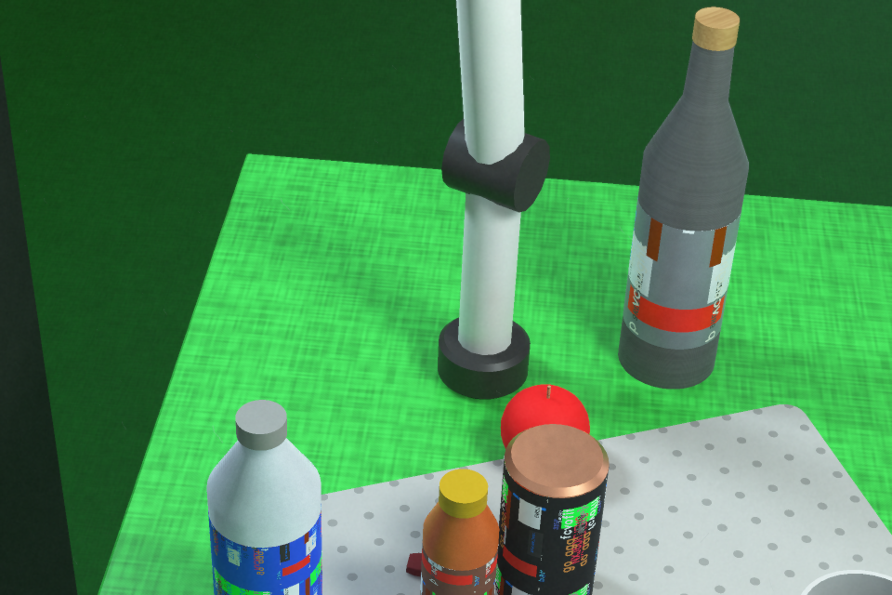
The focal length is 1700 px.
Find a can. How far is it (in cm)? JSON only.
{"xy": [551, 511], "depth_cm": 105.5}
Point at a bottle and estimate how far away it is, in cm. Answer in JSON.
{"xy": [460, 538], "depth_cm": 104.7}
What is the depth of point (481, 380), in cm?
127.8
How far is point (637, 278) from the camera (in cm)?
127.1
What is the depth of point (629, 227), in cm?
147.8
